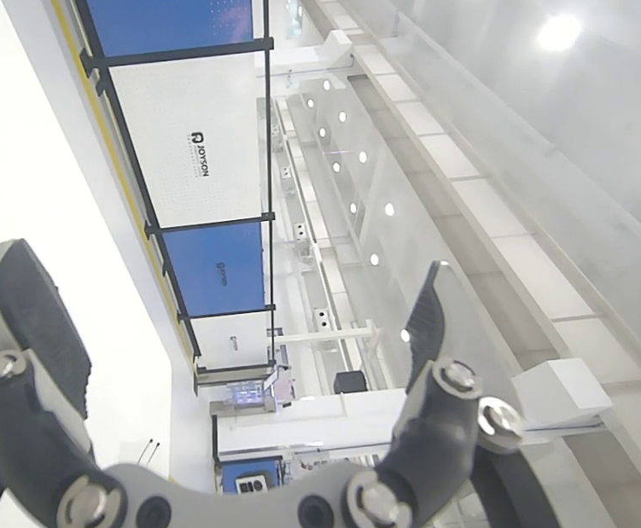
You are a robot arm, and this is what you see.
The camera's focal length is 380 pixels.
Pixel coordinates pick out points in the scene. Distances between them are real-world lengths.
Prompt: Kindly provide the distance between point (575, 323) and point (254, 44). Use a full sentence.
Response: The distance separating point (575, 323) and point (254, 44) is roughly 3.31 meters.

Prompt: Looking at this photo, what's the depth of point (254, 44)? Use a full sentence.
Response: The camera sees point (254, 44) at a depth of 1.36 meters.

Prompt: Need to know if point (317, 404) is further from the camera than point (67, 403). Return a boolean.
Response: true

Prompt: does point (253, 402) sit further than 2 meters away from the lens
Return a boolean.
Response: true

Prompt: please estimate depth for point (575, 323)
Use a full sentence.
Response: As far as I can tell, point (575, 323) is 3.57 meters from the camera.

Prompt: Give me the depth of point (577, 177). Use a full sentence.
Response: The range from the camera to point (577, 177) is 3.57 meters.

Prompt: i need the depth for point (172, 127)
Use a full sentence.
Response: Point (172, 127) has a depth from the camera of 1.56 meters.

